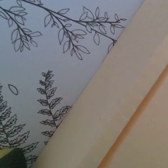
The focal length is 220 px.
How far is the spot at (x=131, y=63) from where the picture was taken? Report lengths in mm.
Around 75 mm.
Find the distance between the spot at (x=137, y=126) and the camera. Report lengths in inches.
2.7 in, roughly.
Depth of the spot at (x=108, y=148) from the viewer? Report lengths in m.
0.069 m, roughly.
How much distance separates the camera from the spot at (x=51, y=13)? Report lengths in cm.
About 9.1 cm.
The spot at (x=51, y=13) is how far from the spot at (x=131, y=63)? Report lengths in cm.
About 3.9 cm, straight-line.
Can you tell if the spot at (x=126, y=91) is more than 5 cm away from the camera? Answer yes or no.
Yes.
